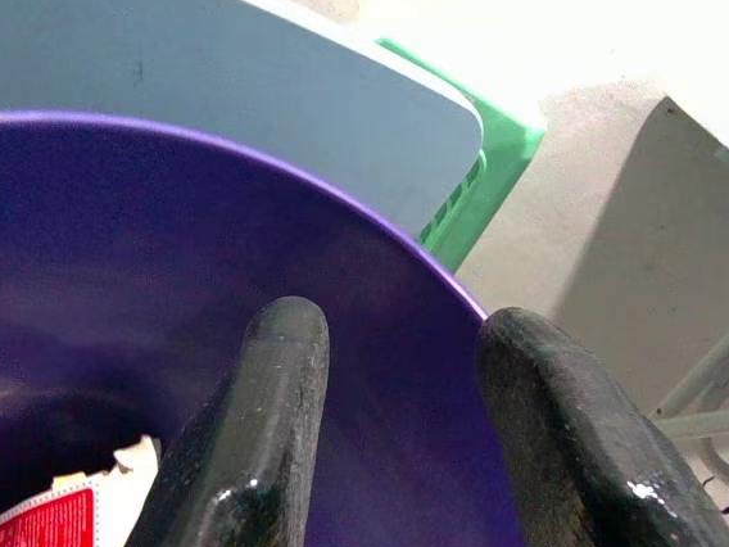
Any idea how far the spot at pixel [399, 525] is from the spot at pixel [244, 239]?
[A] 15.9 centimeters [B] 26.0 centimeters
[A]
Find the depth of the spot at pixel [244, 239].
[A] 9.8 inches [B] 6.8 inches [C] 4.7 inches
[A]
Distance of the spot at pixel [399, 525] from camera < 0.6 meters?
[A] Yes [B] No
[A]
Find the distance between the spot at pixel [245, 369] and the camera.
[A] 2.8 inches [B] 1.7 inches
[A]
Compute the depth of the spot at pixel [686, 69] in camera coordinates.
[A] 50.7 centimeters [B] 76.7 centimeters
[B]
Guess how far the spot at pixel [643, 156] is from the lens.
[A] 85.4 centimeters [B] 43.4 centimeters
[A]
